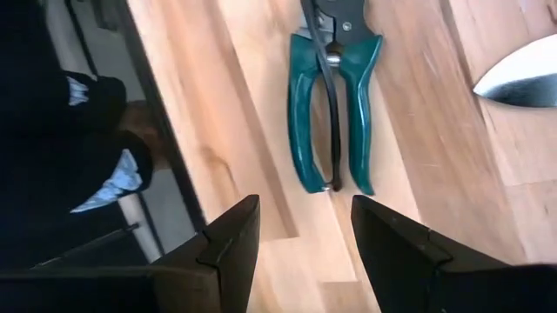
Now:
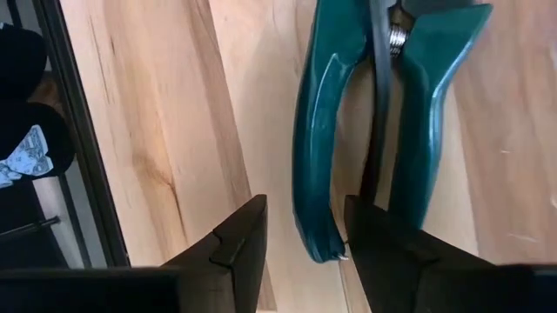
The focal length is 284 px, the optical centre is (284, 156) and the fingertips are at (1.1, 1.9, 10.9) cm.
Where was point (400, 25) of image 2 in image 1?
[336, 51]
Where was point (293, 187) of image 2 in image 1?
[292, 158]
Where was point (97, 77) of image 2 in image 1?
[175, 104]
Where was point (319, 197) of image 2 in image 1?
[308, 165]
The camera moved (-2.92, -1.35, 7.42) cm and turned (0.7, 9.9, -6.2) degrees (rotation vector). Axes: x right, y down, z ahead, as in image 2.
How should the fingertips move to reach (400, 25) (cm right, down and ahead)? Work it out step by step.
Match in image 1: (336, 51)
Lens distortion: small
Corrected for the turn = (336, 51) rotated by (-0.7, -9.9, 6.2) degrees = (297, 60)
Parallax in x = 297 - 400 = -103 px
Pixels from centre = 297 - 284 = 13 px
Depth = (focal length × move right - pixels from centre × move ahead) / parallax = (284 × (-2.92) - 13 × 7.42) / (-103) = (-829.28 - 96.46) / (-103) = -925.74 / (-103) = 9.0 cm
Right of the camera = (x - centre x) × depth / focal length = (400 - 284) × 9.0 / 284 = 3.7 cm
Down from the camera = (y - centre y) × depth / focal length = (25 - 156) × 9.0 / 284 = -4.2 cm
Offset = (right, down, depth) - fingertips = (3.7, -4.2, 9.0) - (1.1, 1.9, 10.9) = (2.6, -6.1, -1.9) cm
Is that point where the fingertips would close? no
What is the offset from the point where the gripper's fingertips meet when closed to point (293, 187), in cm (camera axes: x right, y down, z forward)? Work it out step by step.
Match in image 1: (292, 158)
Lens distortion: small
Corrected for the turn = (292, 158) rotated by (-0.7, -9.9, 6.2) degrees = (242, 160)
Parallax in x = 242 - 293 = -51 px
Pixels from centre = 242 - 284 = -42 px
Depth = (focal length × move right - pixels from centre × move ahead) / parallax = (284 × (-2.92) - (-42) × 7.42) / (-51) = (-829.28 - (-311.64)) / (-51) = -517.64 / (-51) = 10.1 cm
Right of the camera = (x - centre x) × depth / focal length = (293 - 284) × 10.1 / 284 = 0.3 cm
Down from the camera = (y - centre y) × depth / focal length = (187 - 156) × 10.1 / 284 = 1.1 cm
Offset = (right, down, depth) - fingertips = (0.3, 1.1, 10.1) - (1.1, 1.9, 10.9) = (-0.8, -0.8, -0.8) cm
Is that point where the fingertips would close? yes
